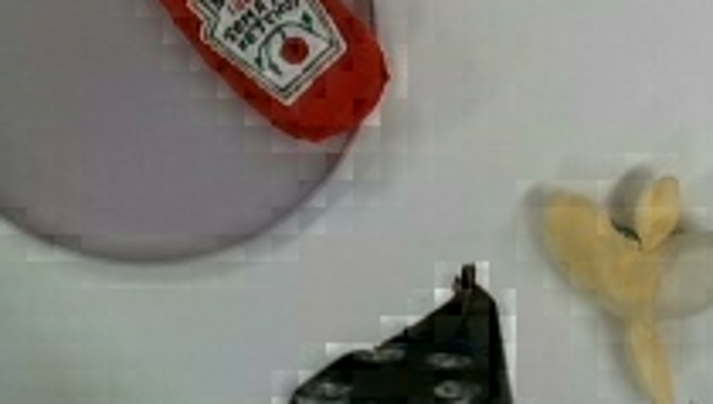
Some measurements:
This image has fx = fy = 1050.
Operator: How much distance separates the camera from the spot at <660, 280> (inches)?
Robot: 21.2 in
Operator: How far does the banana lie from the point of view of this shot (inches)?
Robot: 21.1 in
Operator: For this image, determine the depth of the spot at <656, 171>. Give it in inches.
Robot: 21.2 in
